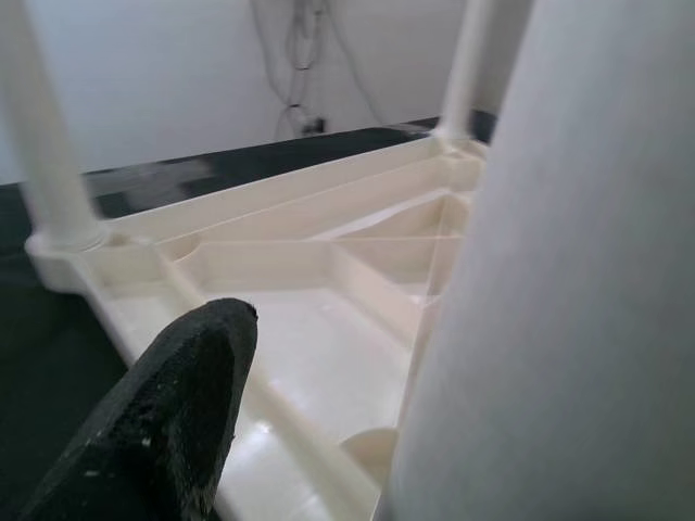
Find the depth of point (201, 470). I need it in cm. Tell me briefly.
Point (201, 470) has a depth from the camera of 7.3 centimeters.
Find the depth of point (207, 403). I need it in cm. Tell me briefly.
Point (207, 403) has a depth from the camera of 7.6 centimeters.
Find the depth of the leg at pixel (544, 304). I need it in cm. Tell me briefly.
The leg at pixel (544, 304) has a depth from the camera of 5.5 centimeters.
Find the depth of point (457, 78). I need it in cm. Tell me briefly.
Point (457, 78) has a depth from the camera of 50.5 centimeters.
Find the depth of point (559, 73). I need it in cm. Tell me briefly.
Point (559, 73) has a depth from the camera of 7.5 centimeters.
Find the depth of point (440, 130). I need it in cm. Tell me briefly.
Point (440, 130) has a depth from the camera of 54.9 centimeters.
